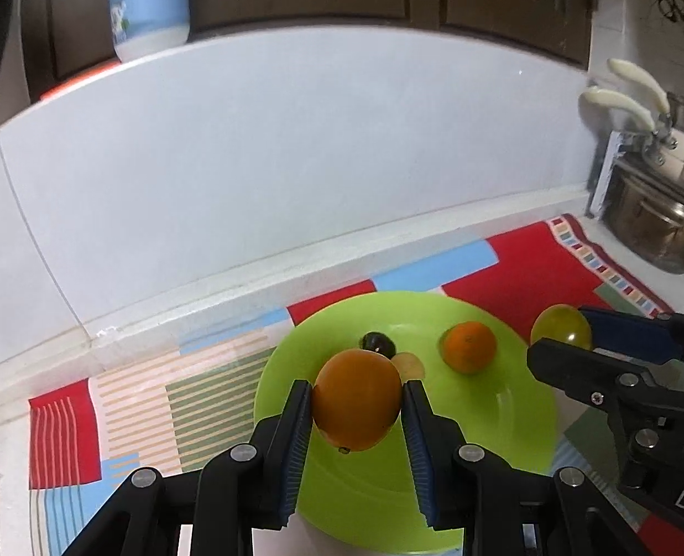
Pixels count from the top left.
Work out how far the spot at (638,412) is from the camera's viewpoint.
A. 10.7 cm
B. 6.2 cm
B
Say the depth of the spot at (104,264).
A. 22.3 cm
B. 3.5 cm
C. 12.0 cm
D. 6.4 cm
A
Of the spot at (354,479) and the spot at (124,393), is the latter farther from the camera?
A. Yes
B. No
A
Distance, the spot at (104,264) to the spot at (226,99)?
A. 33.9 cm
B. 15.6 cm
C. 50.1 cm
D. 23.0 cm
B
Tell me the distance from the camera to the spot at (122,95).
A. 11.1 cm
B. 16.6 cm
B
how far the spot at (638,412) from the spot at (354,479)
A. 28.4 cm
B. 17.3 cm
B
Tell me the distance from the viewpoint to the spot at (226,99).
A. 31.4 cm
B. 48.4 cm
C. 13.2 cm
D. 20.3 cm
D
